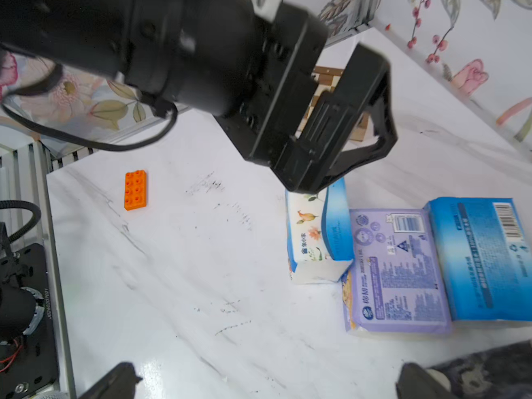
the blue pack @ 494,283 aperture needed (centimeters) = 9.5
